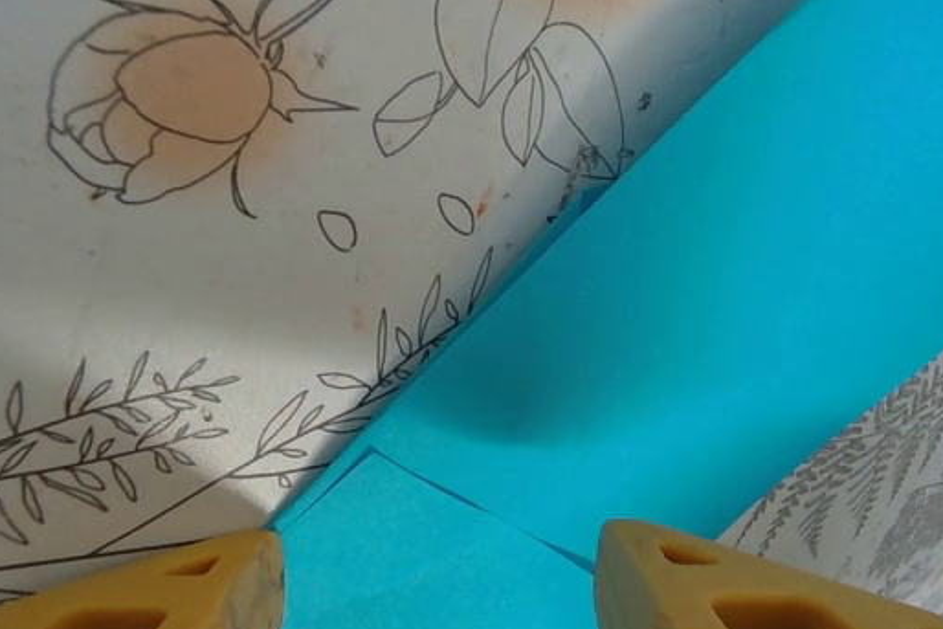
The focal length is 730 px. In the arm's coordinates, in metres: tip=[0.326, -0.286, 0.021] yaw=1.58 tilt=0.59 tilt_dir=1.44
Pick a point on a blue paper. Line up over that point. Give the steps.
Blue paper: pixel (426, 609)
Where the gripper would land: (403, 519)
Error right in the image ≈ 0.003 m
Error up in the image ≈ -0.021 m
Image right, in the arm's axes = (cos(yaw), sin(yaw)) = (cos(1.58), sin(1.58)) = (-0.009, 1.000)
Image up, in the arm's axes = (-sin(yaw), cos(yaw)) = (-1.000, -0.009)
Move = error right * image right + error up * image up = 0.003 * (-0.009, 1.000) + (-0.021) * (-1.000, -0.009) = (0.021, 0.003) m
New position = tip + move = (0.326, -0.286) + (0.021, 0.003) = (0.347, -0.283) m
Distance to move = sqrt(0.021^2 + 0.003^2) = 0.021 m
Lined up before moving (within 0.02 m)? 0.021 >= 0.02, so no
